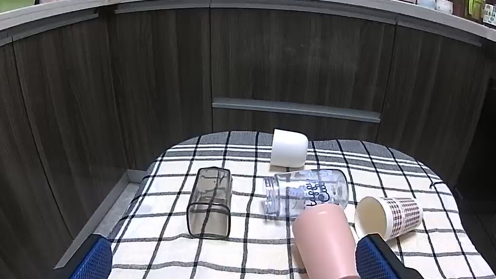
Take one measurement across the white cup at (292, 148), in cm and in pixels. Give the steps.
Actual span ≈ 6.5 cm
Edges: (271, 147), (306, 150)
Apparent span = sqrt((306 - 271)^2 + (150 - 147)^2) = 35 px
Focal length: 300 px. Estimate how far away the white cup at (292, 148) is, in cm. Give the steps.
Depth = focal length * actual span / apparent span = 300 * 6.5 / 35 = 55.7 cm
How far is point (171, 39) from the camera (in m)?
0.932
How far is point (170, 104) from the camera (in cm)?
106.1
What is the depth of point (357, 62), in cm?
86.5
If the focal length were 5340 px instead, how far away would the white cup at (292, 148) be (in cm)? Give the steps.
Depth = focal length * actual span / apparent span = 5340 * 6.5 / 35 = 991.7 cm
